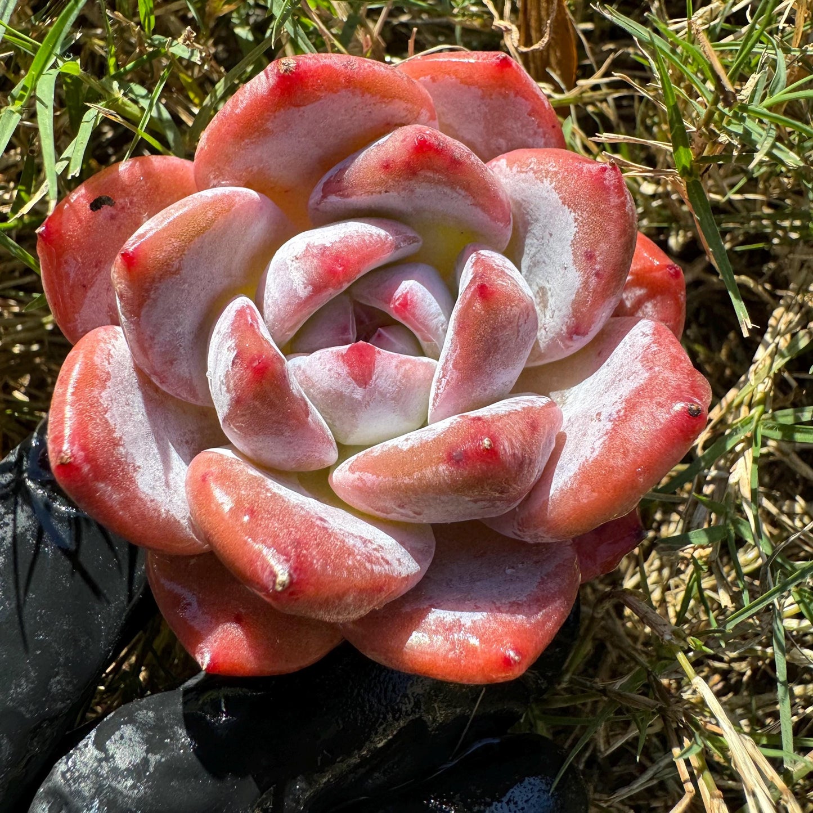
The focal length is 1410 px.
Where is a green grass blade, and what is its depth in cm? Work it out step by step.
Position in the image: (699, 193)
Opposite edges: (653, 44), (745, 334)
Apparent size = sqrt((745 - 653)**2 + (334 - 44)**2) = 304 px
Actual size ~ 4.1 cm
Distance = focal length * actual size / apparent size = 1410 * 4.1 / 304 = 19.0 cm
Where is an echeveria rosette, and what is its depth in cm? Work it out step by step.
Position in the image: (370, 370)
Opposite edges: (58, 321), (701, 414)
Apparent size = sqrt((701 - 58)**2 + (414 - 321)**2) = 650 px
Actual size ~ 7.4 cm
Distance = focal length * actual size / apparent size = 1410 * 7.4 / 650 = 16.1 cm
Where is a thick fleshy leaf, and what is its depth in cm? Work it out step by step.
Position in the image: (301, 542)
Opposite edges: (186, 489), (408, 588)
Apparent size = sqrt((408 - 186)**2 + (588 - 489)**2) = 243 px
Actual size ~ 2.6 cm
Distance = focal length * actual size / apparent size = 1410 * 2.6 / 243 = 15.1 cm
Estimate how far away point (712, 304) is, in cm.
23.0
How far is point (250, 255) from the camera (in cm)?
16.3
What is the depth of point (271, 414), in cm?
15.1
